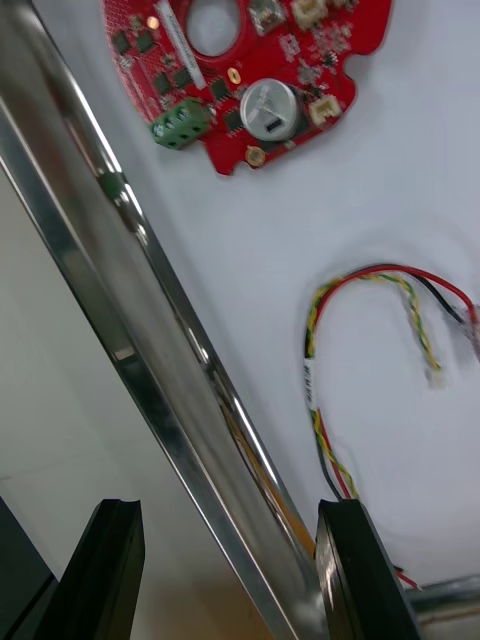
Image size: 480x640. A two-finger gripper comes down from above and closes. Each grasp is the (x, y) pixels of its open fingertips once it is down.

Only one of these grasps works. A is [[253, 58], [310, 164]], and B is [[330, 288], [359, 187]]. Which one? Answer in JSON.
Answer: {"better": "A", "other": "misses"}

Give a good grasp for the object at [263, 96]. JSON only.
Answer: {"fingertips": [[287, 176], [292, 41]]}

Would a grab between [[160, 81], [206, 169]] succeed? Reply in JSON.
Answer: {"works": true}

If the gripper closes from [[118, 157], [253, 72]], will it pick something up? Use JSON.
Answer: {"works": false, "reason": "blocked"}

